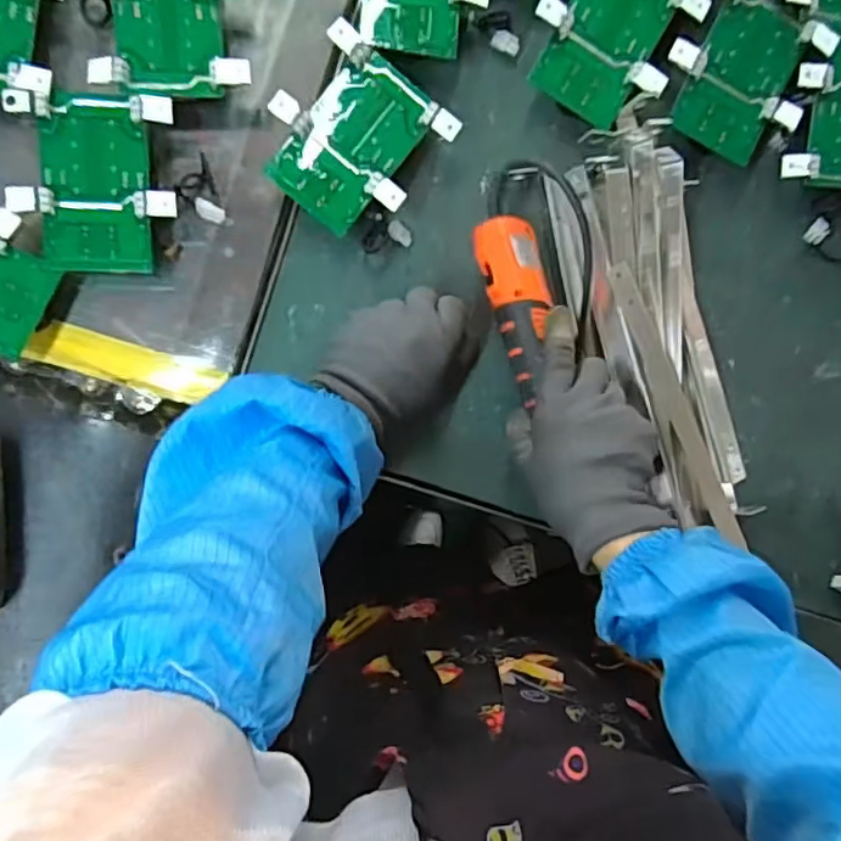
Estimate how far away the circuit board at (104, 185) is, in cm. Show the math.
Endpoints: (104, 97), (104, 274)
Real span ≈ 12.2 cm
Span in pixels = 274 - 97 = 177 px
Focal length ≈ 680 px
Distance = focal length × real span / span in pixels = 680 × 12.2 / 177 = 46.9 cm
